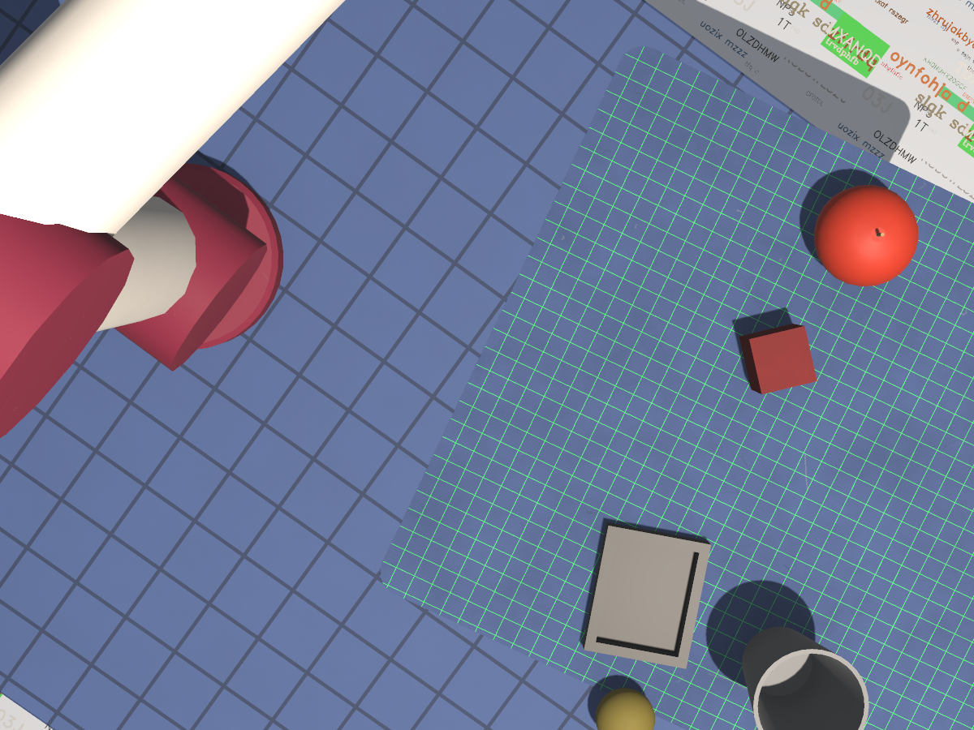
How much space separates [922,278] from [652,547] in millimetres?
275

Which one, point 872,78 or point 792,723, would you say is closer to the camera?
point 792,723

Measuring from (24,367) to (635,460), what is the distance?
592 mm

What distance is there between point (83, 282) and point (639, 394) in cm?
58.4

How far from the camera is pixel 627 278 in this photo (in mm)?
1062

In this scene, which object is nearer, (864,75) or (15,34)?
(15,34)

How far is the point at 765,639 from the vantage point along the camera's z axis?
1047 millimetres

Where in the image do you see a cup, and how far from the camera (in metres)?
[802, 684], 1.079 metres

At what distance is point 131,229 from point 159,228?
0.06m

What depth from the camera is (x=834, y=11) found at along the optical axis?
1.88 m

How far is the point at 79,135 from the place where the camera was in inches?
21.57

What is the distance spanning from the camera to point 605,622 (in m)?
1.08

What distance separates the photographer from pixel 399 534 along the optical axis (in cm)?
107.4

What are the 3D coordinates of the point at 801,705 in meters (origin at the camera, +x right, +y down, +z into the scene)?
(0.225, 0.244, 1.056)

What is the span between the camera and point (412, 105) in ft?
3.45

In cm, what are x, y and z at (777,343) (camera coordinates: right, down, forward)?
(20.2, -1.5, 102.6)

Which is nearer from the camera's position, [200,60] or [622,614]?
[200,60]

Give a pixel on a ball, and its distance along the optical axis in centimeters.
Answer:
[625, 711], 104.3 centimeters

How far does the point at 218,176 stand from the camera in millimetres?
1021
